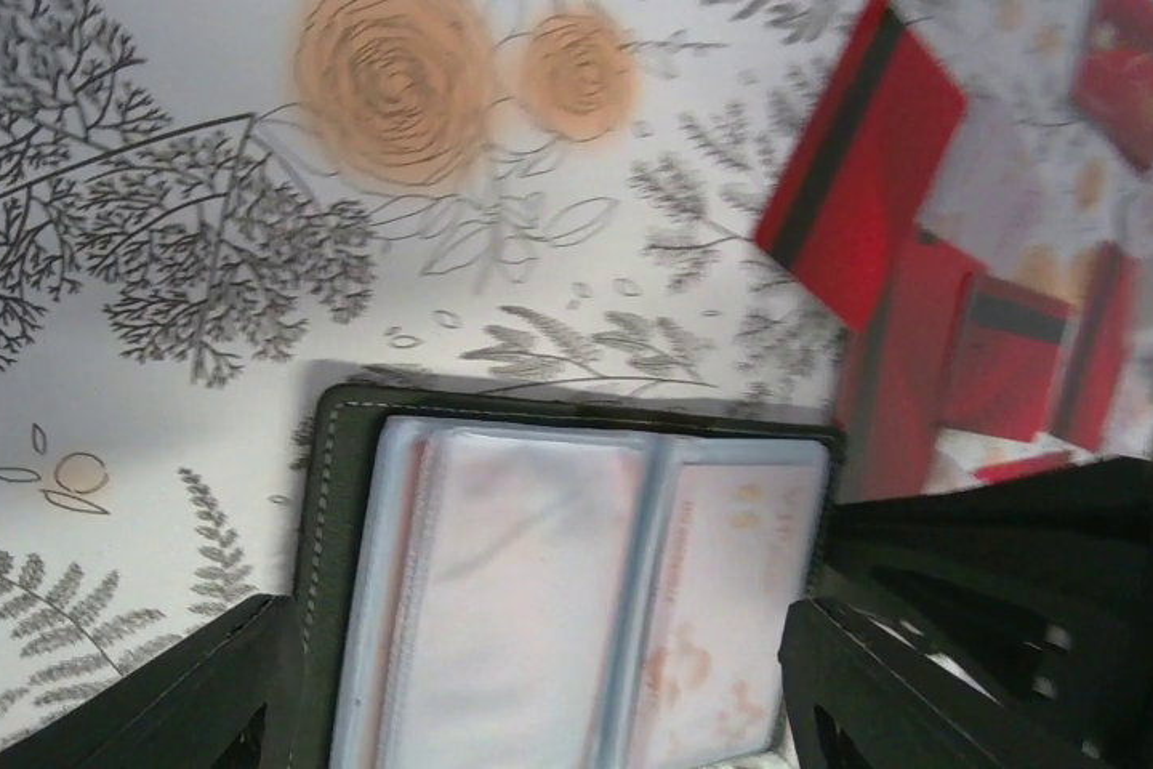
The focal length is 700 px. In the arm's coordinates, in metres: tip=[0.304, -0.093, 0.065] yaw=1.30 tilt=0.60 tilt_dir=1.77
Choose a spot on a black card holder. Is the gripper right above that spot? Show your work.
Black card holder: at (357, 407)
Where the gripper would land: (405, 511)
Error right in the picture: about -0.008 m
Error up in the picture: about 0.023 m
Picture right, in the arm's axes = (cos(yaw), sin(yaw)) = (cos(1.30), sin(1.30)) = (0.267, 0.964)
Picture up, in the arm's axes = (-sin(yaw), cos(yaw)) = (-0.964, 0.267)
Move = error right * picture right + error up * picture up = -0.008 * (0.267, 0.964) + 0.023 * (-0.964, 0.267) = (-0.024, -0.002) m
Goal = tip + move = (0.304, -0.093) + (-0.024, -0.002) = (0.280, -0.095) m
Distance to move = sqrt((-0.024)^2 + (-0.002)^2) = 0.024 m
Lined up (within 0.02 m)? 0.024 >= 0.02, so no
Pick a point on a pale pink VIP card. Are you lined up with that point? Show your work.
Pale pink VIP card: at (740, 535)
Where the gripper would land: (405, 511)
Error right in the picture: about 0.093 m
Error up in the picture: about -0.024 m
Picture right, in the arm's axes = (cos(yaw), sin(yaw)) = (cos(1.30), sin(1.30)) = (0.267, 0.964)
Picture up, in the arm's axes = (-sin(yaw), cos(yaw)) = (-0.964, 0.267)
Move = error right * picture right + error up * picture up = 0.093 * (0.267, 0.964) + (-0.024) * (-0.964, 0.267) = (0.048, 0.083) m
Goal = tip + move = (0.304, -0.093) + (0.048, 0.083) = (0.352, -0.010) m
Distance to move = sqrt(0.048^2 + 0.083^2) = 0.096 m
Lined up (within 0.02 m)? 0.096 >= 0.02, so no
